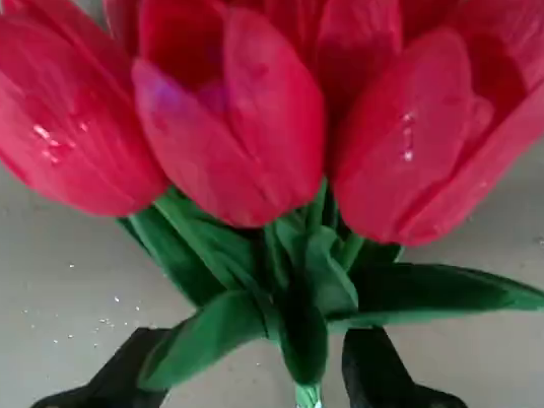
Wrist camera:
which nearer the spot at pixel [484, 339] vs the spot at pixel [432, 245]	spot at pixel [432, 245]
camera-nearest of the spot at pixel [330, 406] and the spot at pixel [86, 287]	spot at pixel [86, 287]
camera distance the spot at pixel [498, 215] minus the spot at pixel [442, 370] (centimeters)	-9.4
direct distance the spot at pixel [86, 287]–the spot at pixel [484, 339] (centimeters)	24.8
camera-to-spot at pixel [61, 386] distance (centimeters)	30.7
